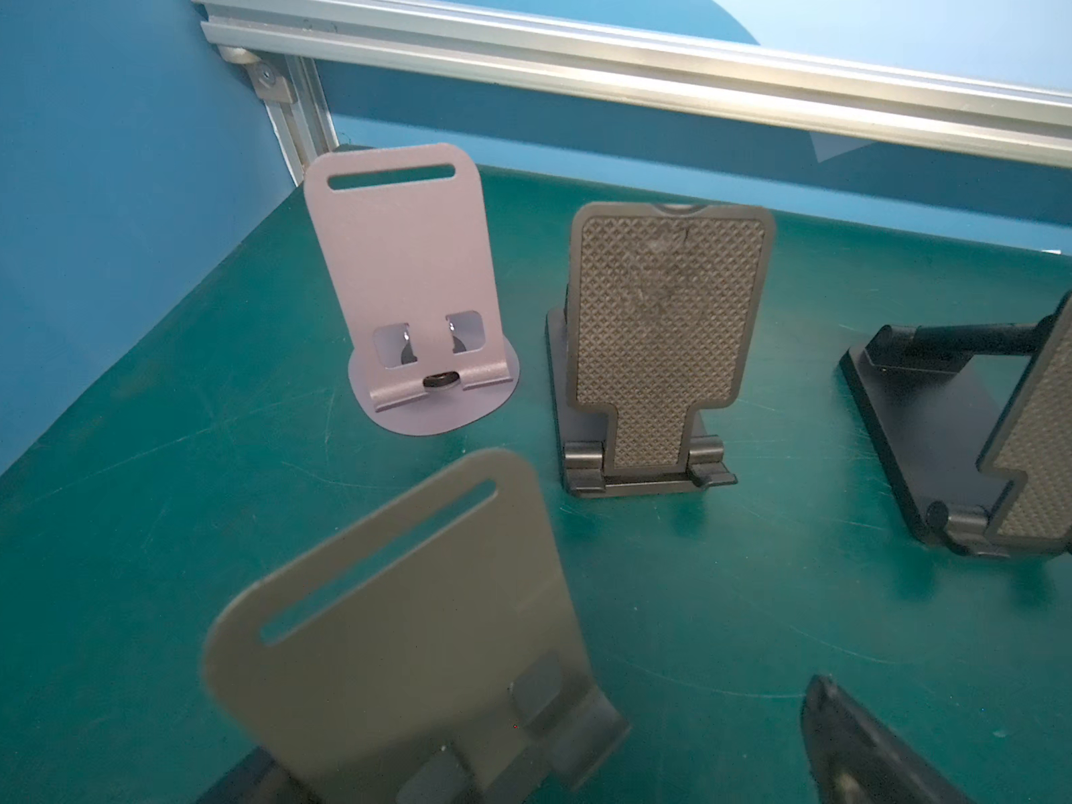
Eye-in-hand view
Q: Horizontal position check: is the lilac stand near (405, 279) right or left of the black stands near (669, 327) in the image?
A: left
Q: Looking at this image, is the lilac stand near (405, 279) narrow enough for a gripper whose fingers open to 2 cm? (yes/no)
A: no
